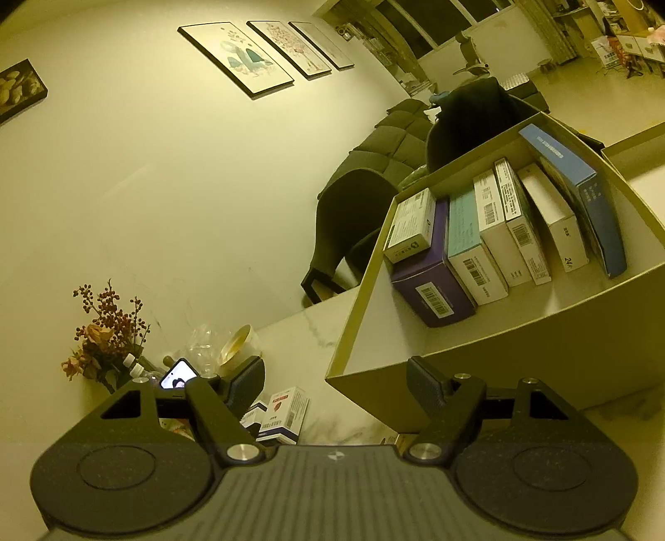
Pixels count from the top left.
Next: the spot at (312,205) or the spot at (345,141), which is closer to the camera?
the spot at (312,205)
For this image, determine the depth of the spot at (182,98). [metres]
Looks like 1.07 m.
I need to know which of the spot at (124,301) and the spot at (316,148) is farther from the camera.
The spot at (316,148) lies farther out.
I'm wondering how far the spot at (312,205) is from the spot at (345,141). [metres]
It's about 0.74 m.
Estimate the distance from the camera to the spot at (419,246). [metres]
It's 0.32 m away.
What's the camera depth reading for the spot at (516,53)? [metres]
The depth is 2.79 m.
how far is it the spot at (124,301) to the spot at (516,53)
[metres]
Estimated: 4.92 m.
